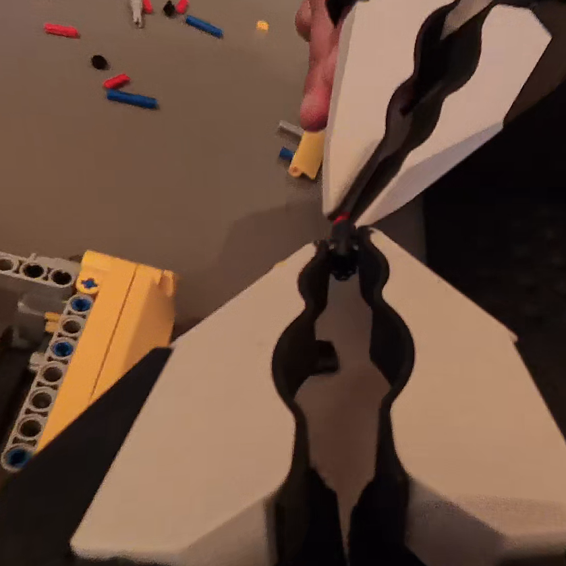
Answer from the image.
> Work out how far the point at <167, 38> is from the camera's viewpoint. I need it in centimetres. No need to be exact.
35 centimetres
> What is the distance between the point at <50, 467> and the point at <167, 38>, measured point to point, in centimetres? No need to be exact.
33 centimetres
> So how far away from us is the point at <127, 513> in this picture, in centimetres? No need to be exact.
7 centimetres
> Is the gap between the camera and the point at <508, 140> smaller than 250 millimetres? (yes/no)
no
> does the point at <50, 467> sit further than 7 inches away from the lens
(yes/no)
no
